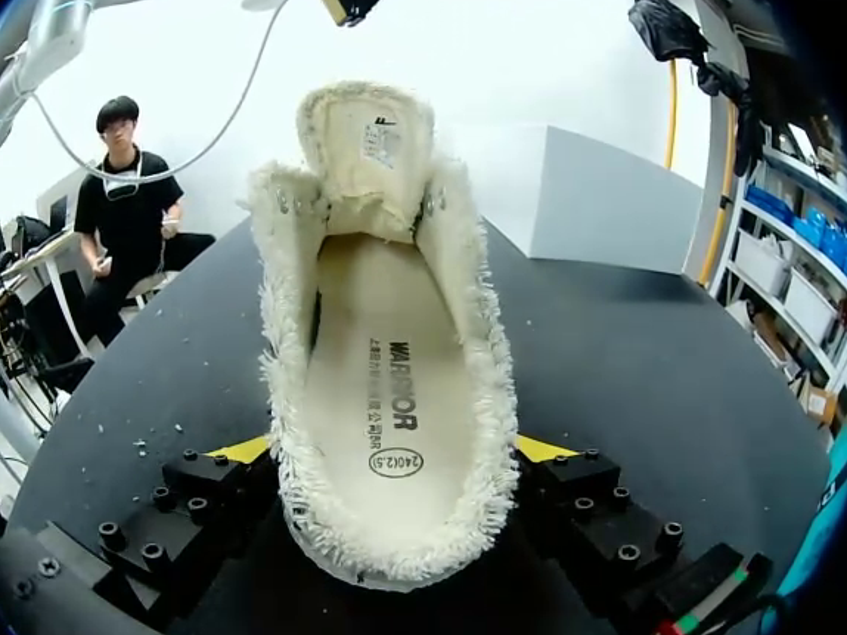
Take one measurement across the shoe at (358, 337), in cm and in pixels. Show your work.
Physical size: about 7.2 cm
Endpoints: (271, 345), (500, 325)
Size in the image = sqrt((500 - 271)^2 + (345 - 325)^2) = 230 px
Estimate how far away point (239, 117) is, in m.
1.108
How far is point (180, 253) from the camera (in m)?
1.024
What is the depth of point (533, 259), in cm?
29.9
